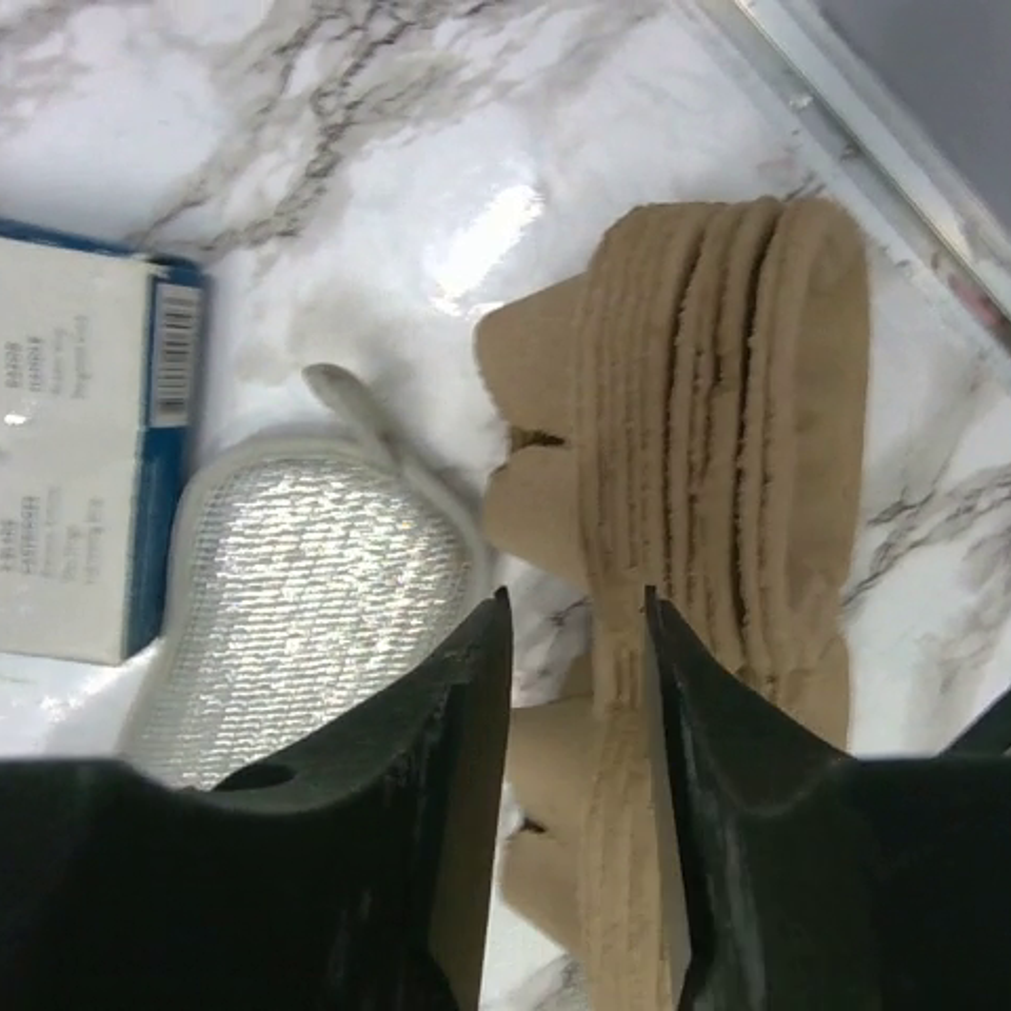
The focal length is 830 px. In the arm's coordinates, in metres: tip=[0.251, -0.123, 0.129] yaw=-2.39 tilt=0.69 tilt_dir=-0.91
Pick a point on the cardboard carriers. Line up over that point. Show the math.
Cardboard carriers: at (731, 422)
Going straight down, the gripper lands at: (571, 575)
Offset right in the picture ≈ 0.030 m
Offset up in the picture ≈ 0.034 m
Picture right, in the arm's axes = (cos(yaw), sin(yaw)) = (cos(-2.39), sin(-2.39)) = (-0.731, -0.683)
Picture up, in the arm's axes = (-sin(yaw), cos(yaw)) = (0.683, -0.731)
Move = offset right * picture right + offset up * picture up = 0.030 * (-0.731, -0.683) + 0.034 * (0.683, -0.731) = (0.001, -0.045) m
New position = tip + move = (0.251, -0.123) + (0.001, -0.045) = (0.252, -0.168) m
Distance to move = sqrt(0.001^2 + (-0.045)^2) = 0.045 m
Already lined up (within 0.02 m)? 0.045 >= 0.02, so no
